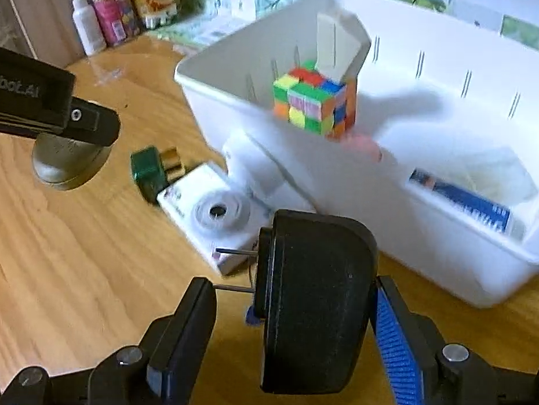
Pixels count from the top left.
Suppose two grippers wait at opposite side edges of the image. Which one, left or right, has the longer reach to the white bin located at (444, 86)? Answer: left
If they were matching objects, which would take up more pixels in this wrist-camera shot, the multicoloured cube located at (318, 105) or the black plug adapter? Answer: the black plug adapter
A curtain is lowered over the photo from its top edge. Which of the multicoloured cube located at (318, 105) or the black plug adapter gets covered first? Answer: the multicoloured cube
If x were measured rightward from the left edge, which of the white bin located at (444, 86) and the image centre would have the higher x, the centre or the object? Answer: the object
